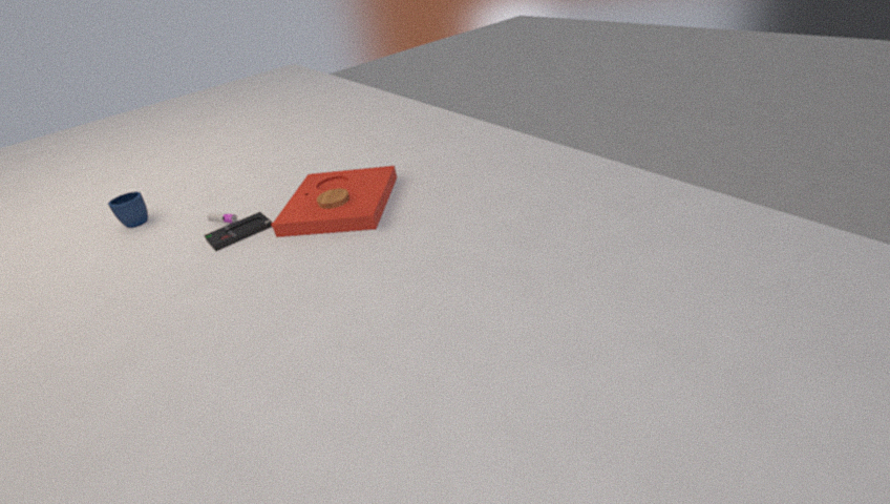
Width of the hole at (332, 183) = 53 mm
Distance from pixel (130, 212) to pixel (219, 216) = 154 mm
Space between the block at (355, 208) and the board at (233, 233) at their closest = 17 mm
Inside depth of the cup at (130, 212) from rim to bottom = 43 mm
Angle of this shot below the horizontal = 32°
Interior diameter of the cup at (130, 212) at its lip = 43 mm
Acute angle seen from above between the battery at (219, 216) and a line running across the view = 22°
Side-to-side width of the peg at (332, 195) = 47 mm
